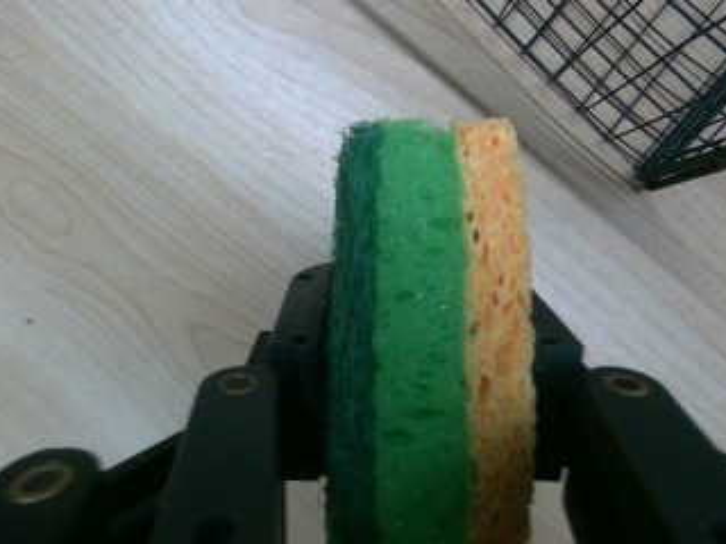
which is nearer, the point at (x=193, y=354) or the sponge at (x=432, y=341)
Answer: The sponge at (x=432, y=341) is in front.
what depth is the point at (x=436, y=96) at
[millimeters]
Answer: 165 millimeters, roughly.
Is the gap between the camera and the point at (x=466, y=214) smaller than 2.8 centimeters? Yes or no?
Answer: no
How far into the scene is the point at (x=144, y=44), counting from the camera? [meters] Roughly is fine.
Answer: I'd estimate 0.17 meters.
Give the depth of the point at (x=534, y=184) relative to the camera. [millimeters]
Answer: Its depth is about 164 millimeters.
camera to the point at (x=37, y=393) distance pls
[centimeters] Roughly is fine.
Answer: About 16 centimeters from the camera.
